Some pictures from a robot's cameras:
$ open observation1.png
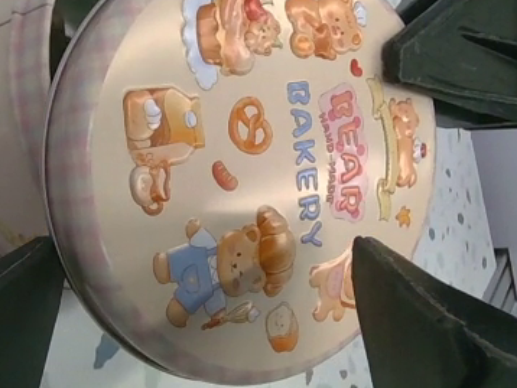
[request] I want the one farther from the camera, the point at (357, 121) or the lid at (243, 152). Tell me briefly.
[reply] It would be the point at (357, 121).
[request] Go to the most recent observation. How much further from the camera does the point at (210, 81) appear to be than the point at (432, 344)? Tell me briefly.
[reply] The gap is 5.2 centimetres.
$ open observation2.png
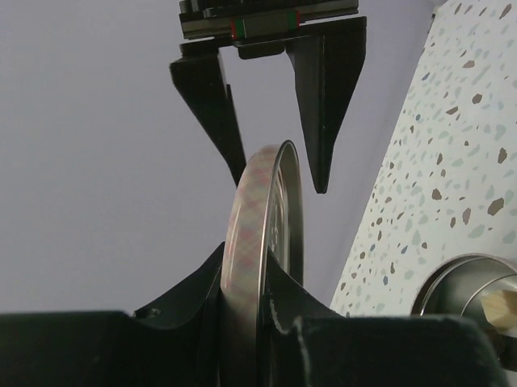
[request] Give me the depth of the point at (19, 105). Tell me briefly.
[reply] Around 56.9 centimetres.
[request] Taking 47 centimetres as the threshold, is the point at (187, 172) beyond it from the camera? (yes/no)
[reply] Yes
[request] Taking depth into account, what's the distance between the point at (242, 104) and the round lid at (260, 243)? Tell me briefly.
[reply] My estimate is 56.5 centimetres.
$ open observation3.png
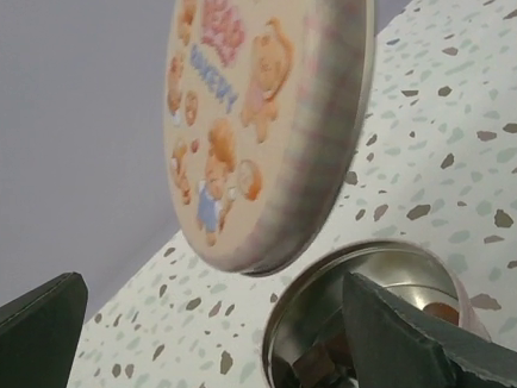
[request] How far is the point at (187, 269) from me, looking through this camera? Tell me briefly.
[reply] 55.7 centimetres, roughly.
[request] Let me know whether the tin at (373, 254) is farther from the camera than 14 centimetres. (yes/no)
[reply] Yes
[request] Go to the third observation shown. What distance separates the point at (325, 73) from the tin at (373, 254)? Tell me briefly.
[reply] ~25.2 centimetres
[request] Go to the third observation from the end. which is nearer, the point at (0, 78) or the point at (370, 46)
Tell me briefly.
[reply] That's the point at (0, 78).
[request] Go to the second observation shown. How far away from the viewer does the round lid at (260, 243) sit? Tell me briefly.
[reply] 9.2 centimetres from the camera.
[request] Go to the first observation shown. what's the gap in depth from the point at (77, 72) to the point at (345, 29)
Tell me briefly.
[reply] About 4.5 centimetres further away.
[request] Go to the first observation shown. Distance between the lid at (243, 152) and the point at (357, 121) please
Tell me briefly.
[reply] ~4.5 centimetres
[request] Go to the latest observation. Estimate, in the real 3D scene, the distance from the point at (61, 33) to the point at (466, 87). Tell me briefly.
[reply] Close to 45.4 centimetres.
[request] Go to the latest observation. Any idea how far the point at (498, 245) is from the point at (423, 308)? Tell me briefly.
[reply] 7.7 centimetres or so.
